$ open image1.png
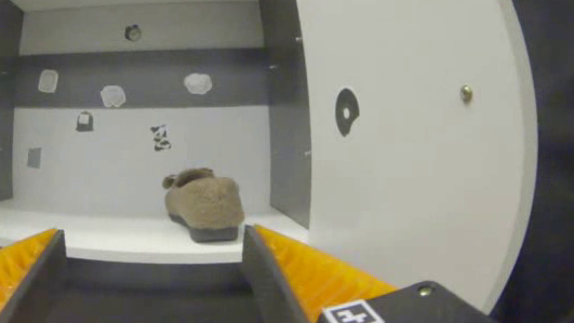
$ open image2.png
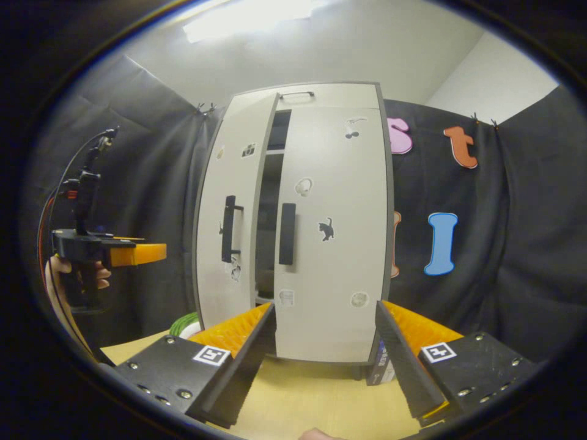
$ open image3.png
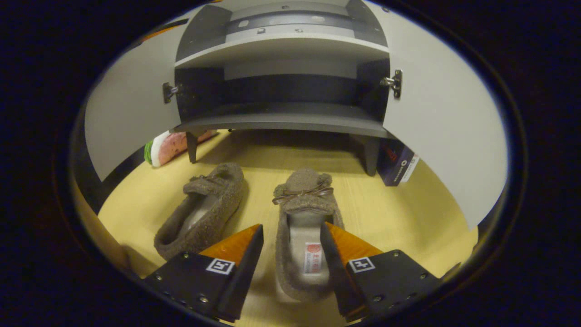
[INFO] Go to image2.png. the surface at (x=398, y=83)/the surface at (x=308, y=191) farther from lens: surface at (x=398, y=83)
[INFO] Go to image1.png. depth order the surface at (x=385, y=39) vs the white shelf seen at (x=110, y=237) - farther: white shelf seen at (x=110, y=237)
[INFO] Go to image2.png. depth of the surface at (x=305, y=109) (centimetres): 50
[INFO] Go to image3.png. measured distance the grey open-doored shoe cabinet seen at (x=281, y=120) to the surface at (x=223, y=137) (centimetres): 40
